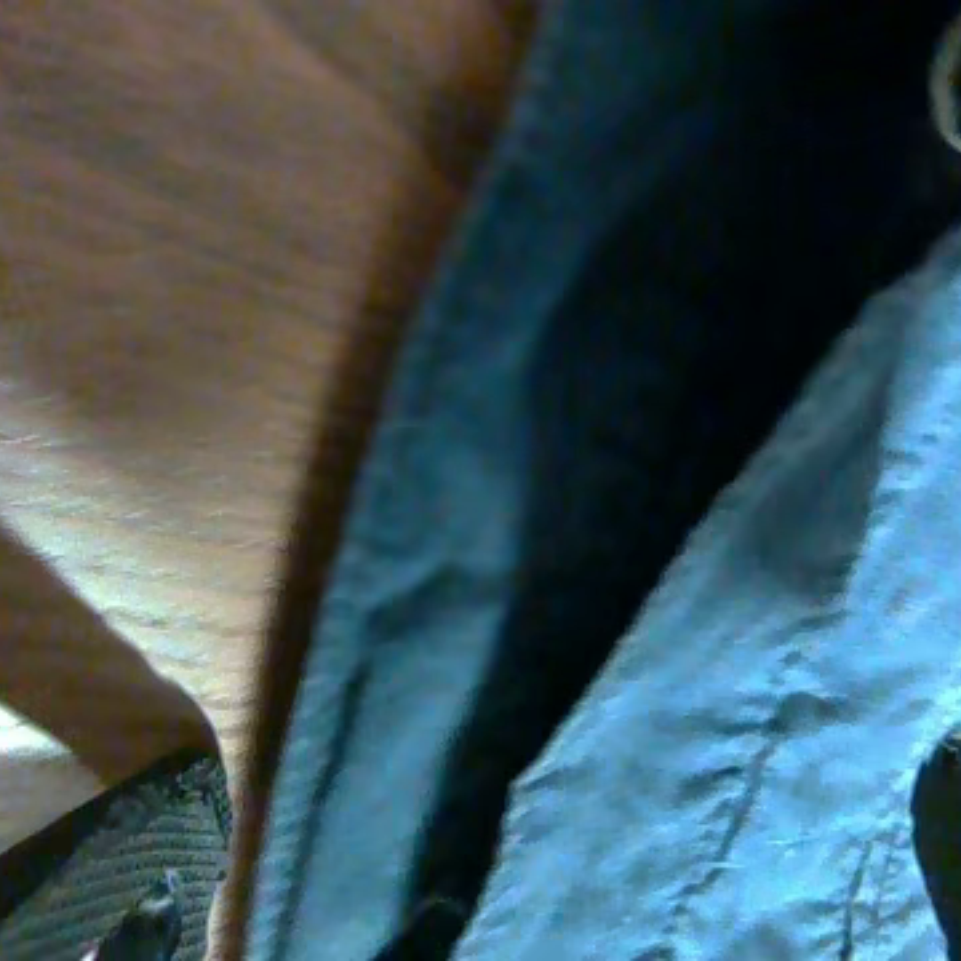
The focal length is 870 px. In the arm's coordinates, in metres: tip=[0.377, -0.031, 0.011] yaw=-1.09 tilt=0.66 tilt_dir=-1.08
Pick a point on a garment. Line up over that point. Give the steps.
Garment: pixel (898, 441)
Going straight down, the gripper lands at: (461, 689)
Error right in the image ≈ 0.080 m
Error up in the image ≈ 0.016 m
Image right, in the arm's axes = (cos(yaw), sin(yaw)) = (cos(-1.09), sin(-1.09)) = (0.462, -0.887)
Image up, in the arm's axes = (-sin(yaw), cos(yaw)) = (0.887, 0.462)
Move = error right × image right + error up × image up = 0.080 × (0.462, -0.887) + 0.016 × (0.887, 0.462) = (0.051, -0.064) m
Target = tip + move = (0.377, -0.031) + (0.051, -0.064) = (0.428, -0.095) m
Length of the move = √(0.051² + (-0.064)²) = 0.082 m
Lined up to begin with (within 0.02 m)? 0.082 ≥ 0.02, so no
